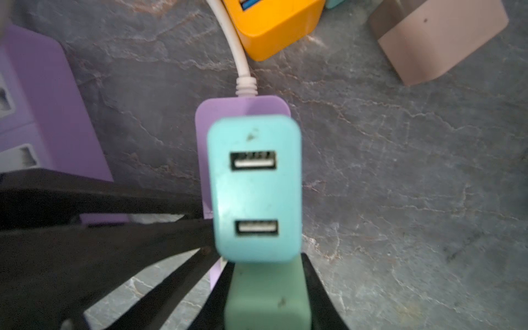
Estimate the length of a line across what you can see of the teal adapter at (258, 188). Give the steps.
Physical size ≈ 2.5 cm
Edge pixels: (211, 189), (301, 188)
Size in pixels = √((301 - 211)² + (189 - 188)²) = 90 px
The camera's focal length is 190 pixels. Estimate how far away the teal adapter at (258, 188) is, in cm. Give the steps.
Depth = focal length · physical size / size in pixels = 190 · 2.5 / 90 = 5.3 cm
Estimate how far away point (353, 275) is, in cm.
13.6
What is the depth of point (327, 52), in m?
0.114
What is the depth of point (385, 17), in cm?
9.5
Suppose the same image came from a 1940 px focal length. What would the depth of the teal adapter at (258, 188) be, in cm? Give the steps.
Depth = focal length · physical size / size in pixels = 1940 · 2.5 / 90 = 53.9 cm
